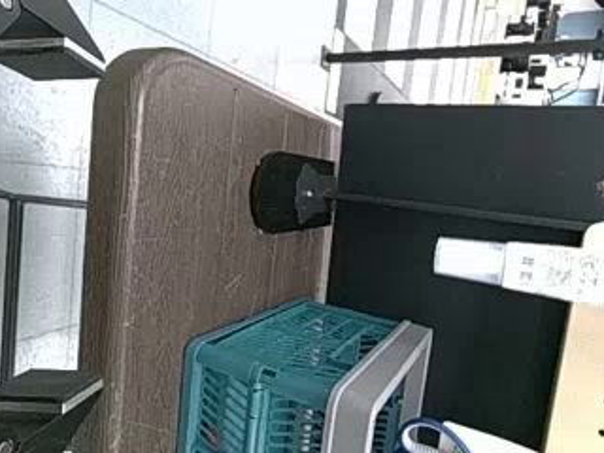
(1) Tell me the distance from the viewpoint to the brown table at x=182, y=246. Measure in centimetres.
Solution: 30.1 centimetres
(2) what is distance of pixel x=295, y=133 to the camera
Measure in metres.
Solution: 0.425 metres
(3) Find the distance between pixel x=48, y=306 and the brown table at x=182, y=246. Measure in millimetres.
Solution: 753 millimetres
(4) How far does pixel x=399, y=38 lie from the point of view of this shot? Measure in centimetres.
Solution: 229.1 centimetres
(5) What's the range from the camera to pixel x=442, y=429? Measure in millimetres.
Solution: 338 millimetres
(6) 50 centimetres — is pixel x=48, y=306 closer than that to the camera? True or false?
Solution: False
